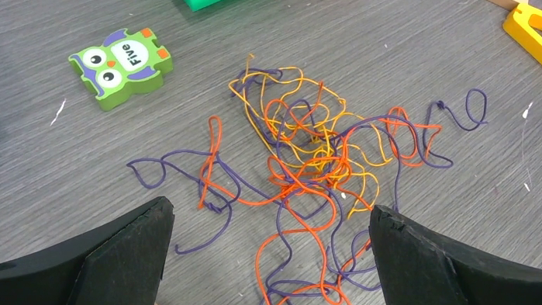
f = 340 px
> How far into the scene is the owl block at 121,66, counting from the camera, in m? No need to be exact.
Roughly 0.27 m
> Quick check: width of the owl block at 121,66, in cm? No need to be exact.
Roughly 7 cm
